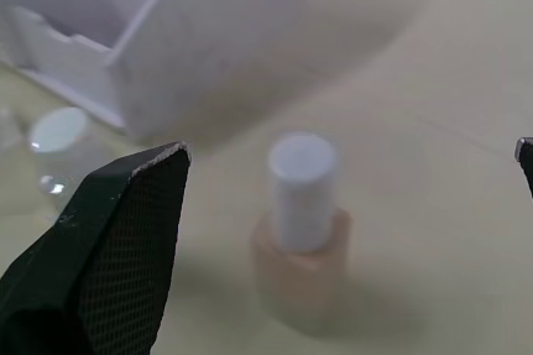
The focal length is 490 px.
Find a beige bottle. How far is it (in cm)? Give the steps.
Position in the image: (299, 243)
Opposite edges: (257, 227), (347, 237)
Span in the image = sqrt((347 - 257)^2 + (237 - 227)^2) = 91 px
Physical span: about 3.7 cm
Depth = focal length * physical span / span in the image = 490 * 3.7 / 91 = 19.9 cm
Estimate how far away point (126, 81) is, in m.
0.28
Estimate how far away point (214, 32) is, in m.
0.33
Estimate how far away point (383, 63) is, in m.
0.38
